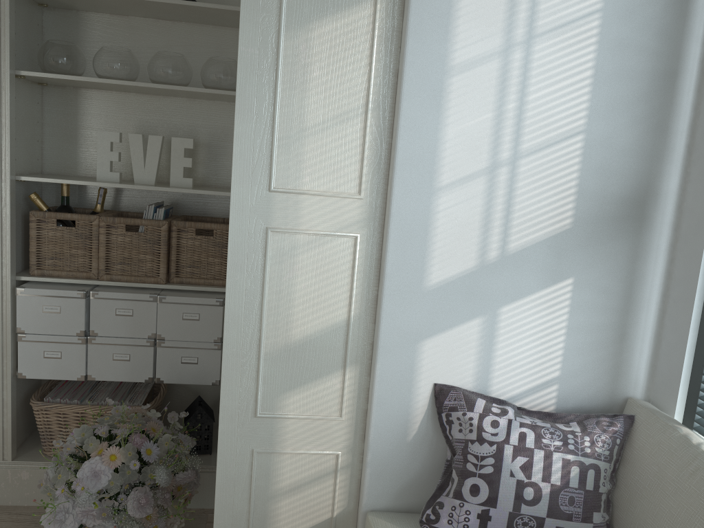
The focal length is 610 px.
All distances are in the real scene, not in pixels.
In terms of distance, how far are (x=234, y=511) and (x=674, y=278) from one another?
1363 mm

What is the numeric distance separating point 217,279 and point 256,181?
3.86 ft

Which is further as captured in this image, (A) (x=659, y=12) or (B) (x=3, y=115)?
(B) (x=3, y=115)

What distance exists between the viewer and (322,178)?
61.5 inches

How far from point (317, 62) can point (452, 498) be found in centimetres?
114

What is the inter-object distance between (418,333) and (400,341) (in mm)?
52

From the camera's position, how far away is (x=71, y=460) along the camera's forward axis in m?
2.03

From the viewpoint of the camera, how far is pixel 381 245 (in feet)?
5.26

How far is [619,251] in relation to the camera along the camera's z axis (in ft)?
5.39

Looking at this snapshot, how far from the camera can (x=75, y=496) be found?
6.48ft

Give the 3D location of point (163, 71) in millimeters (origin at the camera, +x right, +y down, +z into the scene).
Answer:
(-760, -780, 2465)

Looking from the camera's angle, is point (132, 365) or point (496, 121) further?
point (132, 365)

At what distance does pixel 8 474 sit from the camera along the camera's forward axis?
2.57 m

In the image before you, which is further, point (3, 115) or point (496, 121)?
point (3, 115)

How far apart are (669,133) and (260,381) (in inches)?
49.7

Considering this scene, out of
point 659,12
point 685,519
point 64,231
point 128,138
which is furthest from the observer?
point 128,138

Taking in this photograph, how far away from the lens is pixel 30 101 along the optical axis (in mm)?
2579

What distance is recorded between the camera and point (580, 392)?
1.70 meters

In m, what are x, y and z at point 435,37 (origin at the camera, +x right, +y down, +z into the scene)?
(0.21, -0.56, 1.50)

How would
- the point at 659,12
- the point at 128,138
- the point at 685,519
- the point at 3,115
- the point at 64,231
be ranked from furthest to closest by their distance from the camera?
the point at 128,138 → the point at 64,231 → the point at 3,115 → the point at 659,12 → the point at 685,519

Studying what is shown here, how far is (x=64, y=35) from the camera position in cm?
267

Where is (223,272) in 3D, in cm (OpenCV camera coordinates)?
(-56, 4, 263)

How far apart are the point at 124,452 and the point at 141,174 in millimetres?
1149
